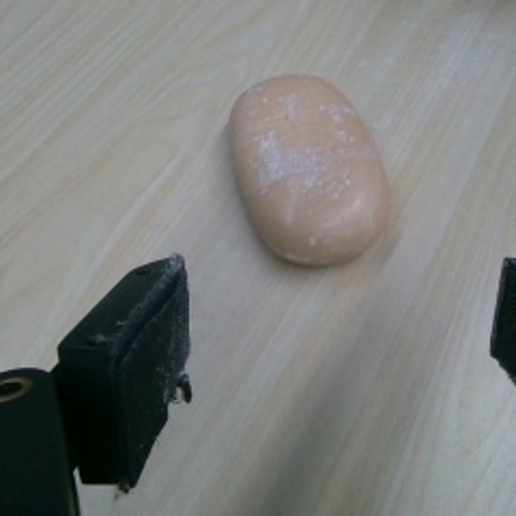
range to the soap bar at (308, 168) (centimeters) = 17.7
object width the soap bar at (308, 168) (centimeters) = 5.5
